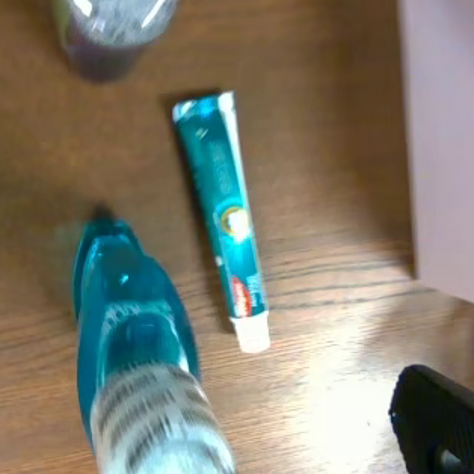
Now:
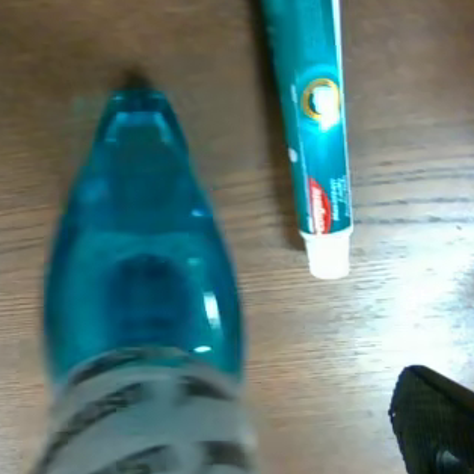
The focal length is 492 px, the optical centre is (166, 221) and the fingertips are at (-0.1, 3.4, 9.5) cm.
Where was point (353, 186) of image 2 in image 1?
[265, 281]
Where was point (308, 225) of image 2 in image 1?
[235, 312]
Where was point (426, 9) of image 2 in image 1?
[297, 159]
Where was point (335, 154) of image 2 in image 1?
[249, 258]
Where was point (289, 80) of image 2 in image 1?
[210, 209]
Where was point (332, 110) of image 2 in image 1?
[243, 228]
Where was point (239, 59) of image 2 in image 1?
[175, 196]
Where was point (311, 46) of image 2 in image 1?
[223, 185]
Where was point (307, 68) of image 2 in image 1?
[222, 200]
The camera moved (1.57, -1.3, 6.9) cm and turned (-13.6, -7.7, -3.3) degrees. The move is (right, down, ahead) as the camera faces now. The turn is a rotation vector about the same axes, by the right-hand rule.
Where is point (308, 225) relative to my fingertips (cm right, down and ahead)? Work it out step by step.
In image 1: (235, 312)
Lens distortion: small
Without the rotation = (235, 312) rotated by (13.6, 7.7, 3.3) degrees = (301, 201)
Parallax in y = 201 − 225 = -24 px
Pixels from centre = 201 − 221 = -20 px
Depth = (focal length × move down − pixels from centre × move ahead) ÷ parallax = (492 × (-1.3) − (-20) × 6.9) ÷ (-24) = (-639.6 − (-138)) ÷ (-24) = -501.6 ÷ (-24) = 20.9 cm
Right of the camera = (x − centre x) × depth ÷ focal length = (308 − 166) × 20.9 ÷ 492 = 6.0 cm
Down from the camera = (y − centre y) × depth ÷ focal length = (225 − 221) × 20.9 ÷ 492 = 0.2 cm
From the fingertips = (right, down, depth) − fingertips = (6.0, 0.2, 20.9) − (-0.1, 3.4, 9.5) = (6.1, -3.2, 11.4) cm
Between the fingers? no
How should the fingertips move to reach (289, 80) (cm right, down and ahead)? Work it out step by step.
In image 1: (210, 209)
Lens distortion: small, but the shift is too small to rely on once the turn is undone
Estimated depth ≈ 18.6 cm
Right of the camera = (x − centre x) × depth ÷ focal length = (289 − 166) × 18.6 ÷ 492 = 4.7 cm
Down from the camera = (y − centre y) × depth ÷ focal length = (80 − 221) × 18.6 ÷ 492 = -5.3 cm
From the fingertips = (right, down, depth) − fingertips = (4.7, -5.3, 18.6) − (-0.1, 3.4, 9.5) = (4.8, -8.7, 9.1) cm
Between the fingers? no
